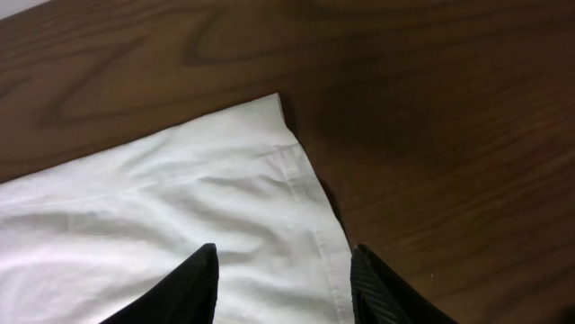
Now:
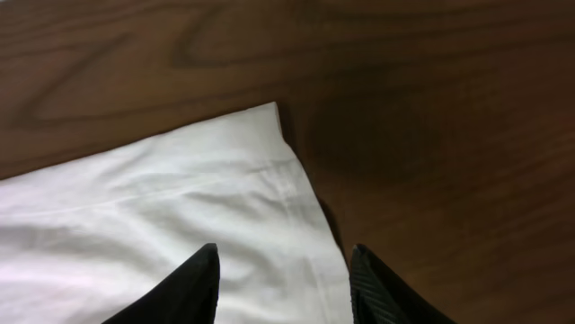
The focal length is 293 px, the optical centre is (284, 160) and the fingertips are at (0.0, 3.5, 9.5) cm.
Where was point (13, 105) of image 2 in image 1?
[41, 105]
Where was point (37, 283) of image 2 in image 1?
[70, 263]
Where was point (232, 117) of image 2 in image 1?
[239, 108]
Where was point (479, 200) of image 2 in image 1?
[463, 173]
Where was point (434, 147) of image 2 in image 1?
[422, 127]
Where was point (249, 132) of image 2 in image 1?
[255, 120]
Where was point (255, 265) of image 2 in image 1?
[264, 238]
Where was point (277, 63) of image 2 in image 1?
[278, 58]
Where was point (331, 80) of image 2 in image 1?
[328, 72]
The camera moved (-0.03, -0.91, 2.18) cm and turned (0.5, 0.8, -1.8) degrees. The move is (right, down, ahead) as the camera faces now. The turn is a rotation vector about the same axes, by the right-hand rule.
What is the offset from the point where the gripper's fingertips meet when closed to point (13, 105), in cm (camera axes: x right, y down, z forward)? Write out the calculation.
Same point in image 1: (41, 105)
Lens distortion: small
With the camera's turn undone = (41, 105) rotated by (-0.5, -0.8, 1.8) degrees = (36, 99)
Disparity in x = 36 − 13 = 23 px
Pixels from centre = 36 − 284 = -248 px
Depth = (focal length × move right − pixels from centre × move ahead) ÷ disparity = (293 × (-0.03) − (-248) × 2.18) ÷ 23 = (-8.79 − (-540.64)) ÷ 23 = 531.85 ÷ 23 = 23.1 cm
Right of the camera ≈ -21.7 cm
Down from the camera ≈ -4.4 cm
Offset = (right, down, depth) − fingertips = (-21.7, -4.4, 23.1) − (0.0, 3.5, 9.5) = (-21.7, -7.9, 13.6) cm
If I closed now, would that point be between the fingertips? no
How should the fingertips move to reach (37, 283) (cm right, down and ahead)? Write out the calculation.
Same point in image 1: (70, 263)
Lens distortion: small
With the camera's turn undone = (70, 263) rotated by (-0.5, -0.8, 1.8) degrees = (60, 260)
Disparity in x = 60 − 37 = 23 px
Pixels from centre = 60 − 284 = -224 px
Depth = (focal length × move right − pixels from centre × move ahead) ÷ disparity = (293 × (-0.03) − (-224) × 2.18) ÷ 23 = (-8.79 − (-488.32)) ÷ 23 = 479.53 ÷ 23 = 20.8 cm
Right of the camera ≈ -17.8 cm
Down from the camera ≈ 8.9 cm
Offset = (right, down, depth) − fingertips = (-17.8, 8.9, 20.8) − (0.0, 3.5, 9.5) = (-17.8, 5.4, 11.3) cm
If I closed now, would that point be between the fingertips? no
